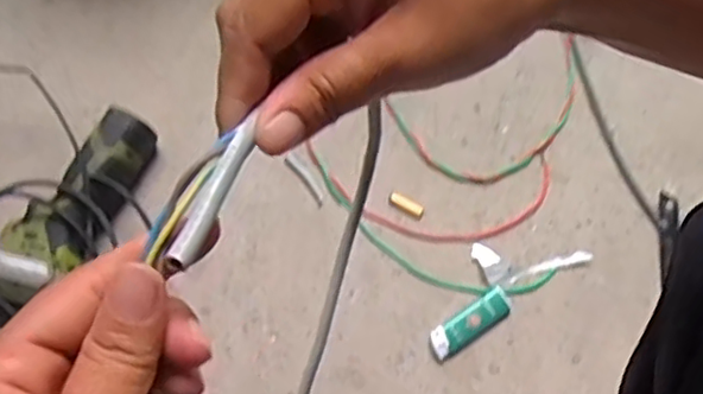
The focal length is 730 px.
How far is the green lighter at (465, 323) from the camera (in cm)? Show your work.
Opposite edges: (432, 349), (508, 297)
Real size: about 8.1 cm
Apparent size = sqrt((508 - 432)^2 + (349 - 297)^2) = 92 px
Depth = focal length * real size / apparent size = 730 * 8.1 / 92 = 64.3 cm
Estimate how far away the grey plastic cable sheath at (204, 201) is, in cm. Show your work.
Opposite edges: (258, 111), (174, 272)
Real size: about 5.8 cm
Apparent size = sqrt((258 - 174)^2 + (272 - 111)^2) = 182 px
Depth = focal length * real size / apparent size = 730 * 5.8 / 182 = 23.3 cm
